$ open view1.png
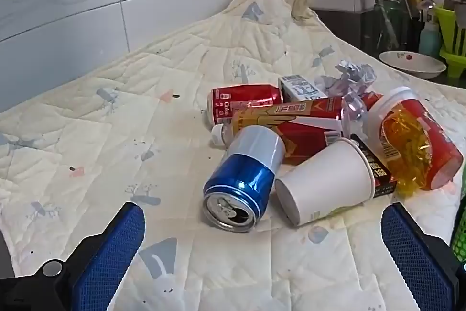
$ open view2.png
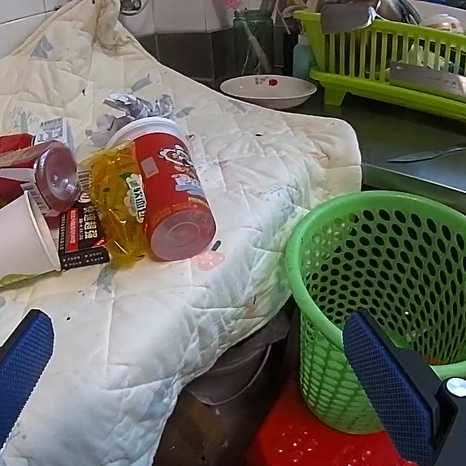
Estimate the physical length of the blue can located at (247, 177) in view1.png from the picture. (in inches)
4.8 inches
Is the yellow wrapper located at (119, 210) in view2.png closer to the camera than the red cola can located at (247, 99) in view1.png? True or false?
true
